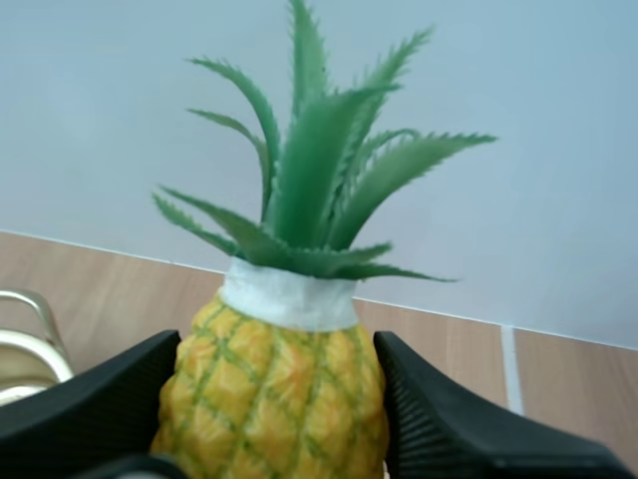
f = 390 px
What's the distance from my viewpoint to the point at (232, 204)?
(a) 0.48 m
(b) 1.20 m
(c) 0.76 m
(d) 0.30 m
(d) 0.30 m

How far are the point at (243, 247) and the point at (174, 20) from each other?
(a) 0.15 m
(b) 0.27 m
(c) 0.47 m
(a) 0.15 m

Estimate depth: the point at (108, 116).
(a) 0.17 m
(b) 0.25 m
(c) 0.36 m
(b) 0.25 m

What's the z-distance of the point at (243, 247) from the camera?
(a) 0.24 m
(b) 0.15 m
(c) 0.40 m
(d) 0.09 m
(d) 0.09 m

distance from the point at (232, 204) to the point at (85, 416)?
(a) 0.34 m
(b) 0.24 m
(b) 0.24 m

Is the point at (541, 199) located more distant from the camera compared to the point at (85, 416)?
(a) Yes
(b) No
(a) Yes

